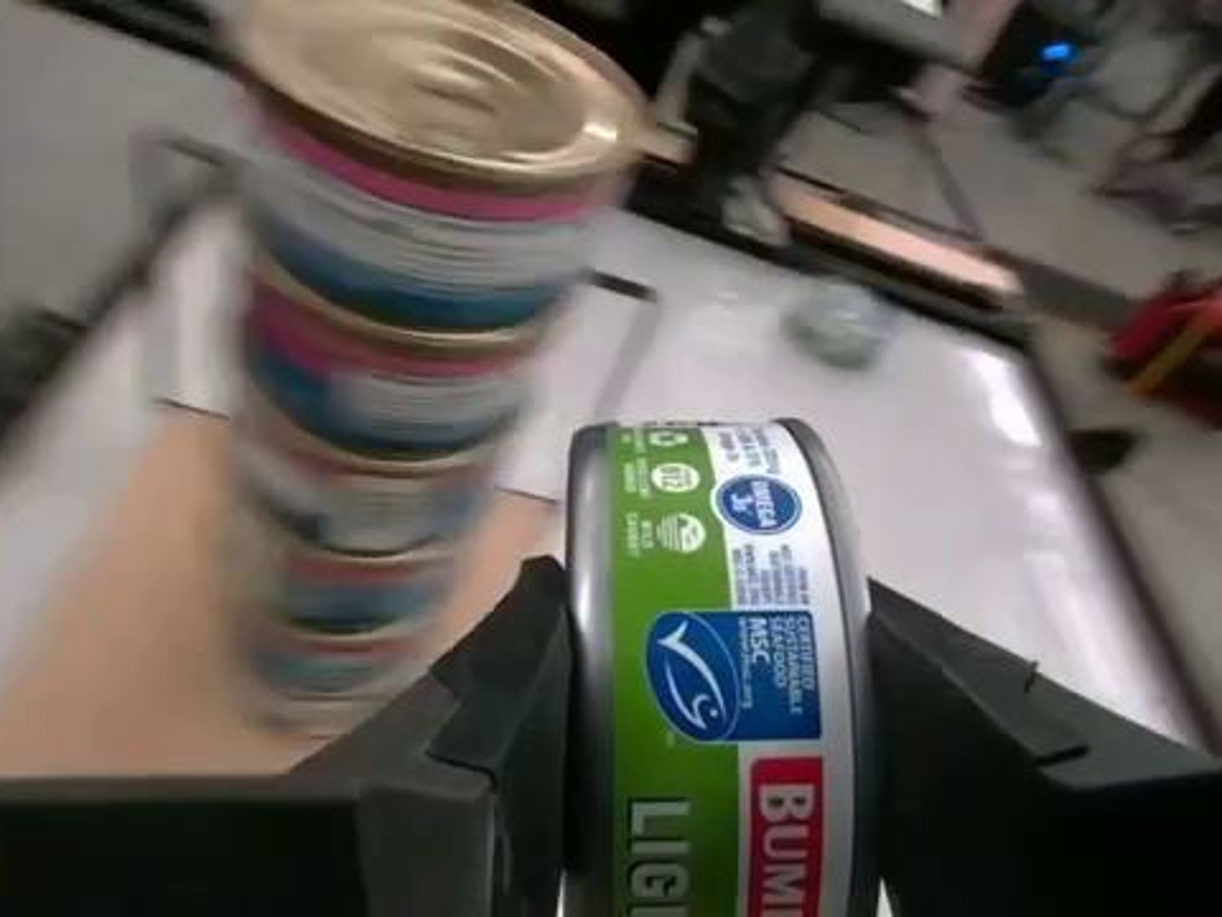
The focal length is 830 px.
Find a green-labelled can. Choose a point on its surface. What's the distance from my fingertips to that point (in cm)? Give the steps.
Where the fingertips would meet: at (708, 602), depth ≈ 10.9 cm
Green-labelled can: at (726, 773), depth ≈ 8.6 cm
Ahead = object depth − fingertip depth = 8.6 − 10.9 = -2.3 cm
Right of the fingertips ≈ 0.0 cm
Down from the fingertips ≈ 1.4 cm
Straight-line distance = √(ahead² + right² + down²) = √((-2.3)² + 0.0² + 1.4²) = 2.7 cm
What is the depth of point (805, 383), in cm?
66.8
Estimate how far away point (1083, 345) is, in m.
2.789
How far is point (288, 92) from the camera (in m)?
0.145
